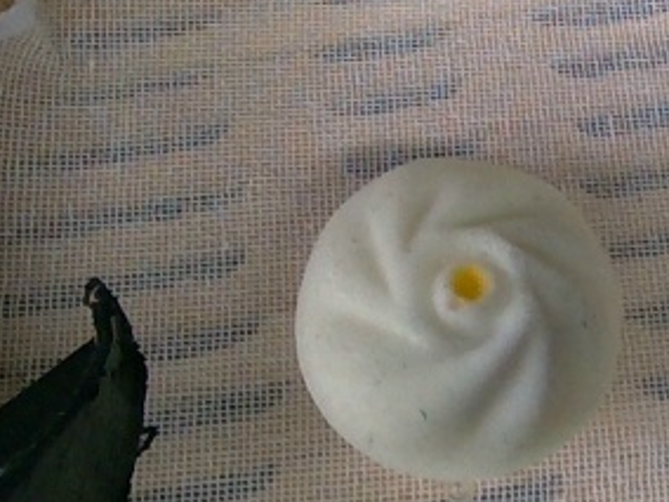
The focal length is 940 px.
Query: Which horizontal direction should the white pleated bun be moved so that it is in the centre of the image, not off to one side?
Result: Left.
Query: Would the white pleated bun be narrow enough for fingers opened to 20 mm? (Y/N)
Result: N.
